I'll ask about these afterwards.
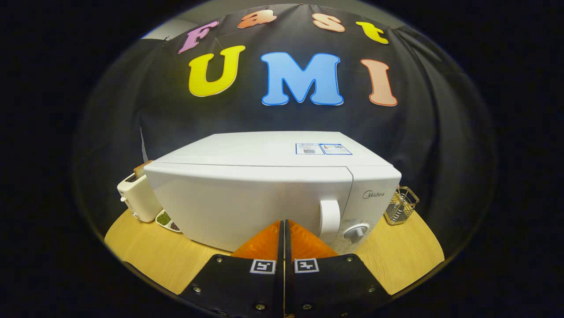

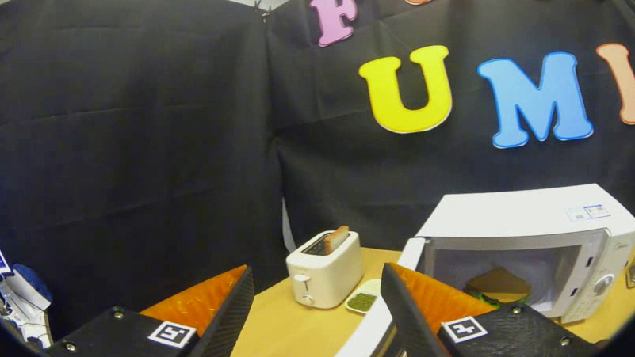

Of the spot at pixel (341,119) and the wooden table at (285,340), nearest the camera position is the wooden table at (285,340).
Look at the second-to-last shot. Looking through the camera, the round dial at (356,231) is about 0.165 metres away.
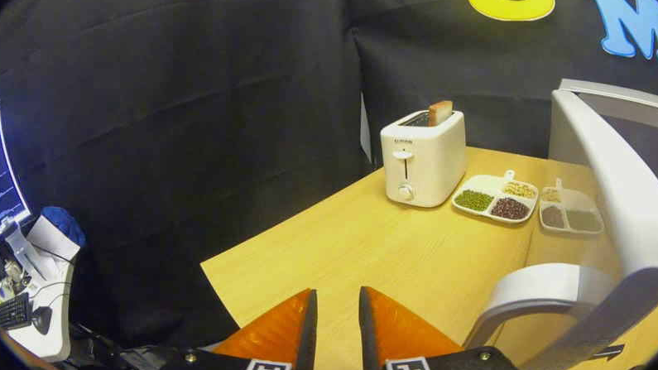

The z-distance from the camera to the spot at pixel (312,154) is 0.941 metres.
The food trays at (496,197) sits 0.444 metres from the camera.
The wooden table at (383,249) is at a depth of 0.410 metres.
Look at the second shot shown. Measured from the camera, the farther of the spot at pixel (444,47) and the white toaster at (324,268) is the spot at pixel (444,47).
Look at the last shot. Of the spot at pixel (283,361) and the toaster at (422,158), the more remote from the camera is the toaster at (422,158).
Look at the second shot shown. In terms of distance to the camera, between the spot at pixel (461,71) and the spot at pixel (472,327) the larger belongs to the spot at pixel (461,71).
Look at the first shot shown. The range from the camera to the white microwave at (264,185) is 0.139 metres.
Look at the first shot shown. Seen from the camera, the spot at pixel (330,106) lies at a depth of 0.531 metres.
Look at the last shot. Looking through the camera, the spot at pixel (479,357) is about 0.060 metres away.
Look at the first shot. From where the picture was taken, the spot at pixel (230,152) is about 0.212 metres away.
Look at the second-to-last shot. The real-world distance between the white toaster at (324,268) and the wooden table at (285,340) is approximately 0.211 metres.
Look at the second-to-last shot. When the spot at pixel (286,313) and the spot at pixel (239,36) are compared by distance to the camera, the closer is the spot at pixel (286,313).
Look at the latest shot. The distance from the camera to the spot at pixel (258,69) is 0.746 metres.
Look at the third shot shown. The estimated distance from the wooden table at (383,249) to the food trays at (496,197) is 0.249 metres.
